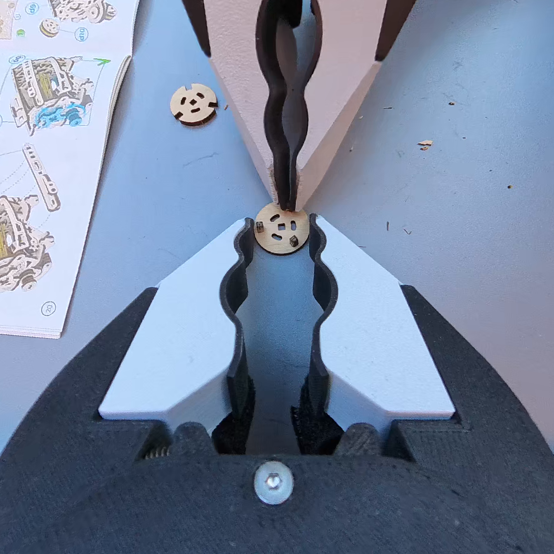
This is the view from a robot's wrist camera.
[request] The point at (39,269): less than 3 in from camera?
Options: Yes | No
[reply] No
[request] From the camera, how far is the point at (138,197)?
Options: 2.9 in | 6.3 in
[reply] 6.3 in
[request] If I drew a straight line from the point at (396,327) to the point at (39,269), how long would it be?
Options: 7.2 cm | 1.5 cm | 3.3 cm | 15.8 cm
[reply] 15.8 cm
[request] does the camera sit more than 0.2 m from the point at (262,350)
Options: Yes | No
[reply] No
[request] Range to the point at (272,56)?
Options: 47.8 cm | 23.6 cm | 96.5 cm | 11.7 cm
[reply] 11.7 cm
